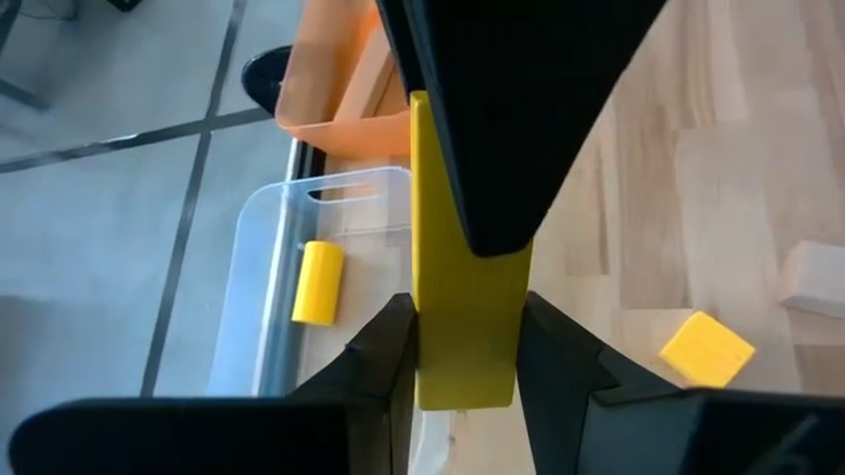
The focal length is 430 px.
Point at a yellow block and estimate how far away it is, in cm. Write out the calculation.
Position in the image: (705, 351)
Edges: (686, 378), (727, 327)
Size in pixels = sqrt((727 - 686)^2 + (378 - 327)^2) = 65 px
Real size: about 3.2 cm
Distance from the camera = focal length * real size / size in pixels = 430 * 3.2 / 65 = 21.2 cm
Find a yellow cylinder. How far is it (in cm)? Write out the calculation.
Position in the image: (318, 289)
Edges: (312, 323), (326, 241)
Size in pixels = sqrt((326 - 312)^2 + (323 - 241)^2) = 83 px
Real size: about 6.3 cm
Distance from the camera = focal length * real size / size in pixels = 430 * 6.3 / 83 = 32.6 cm
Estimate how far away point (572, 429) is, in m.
0.067
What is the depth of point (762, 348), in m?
0.228
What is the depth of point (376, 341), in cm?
7.7
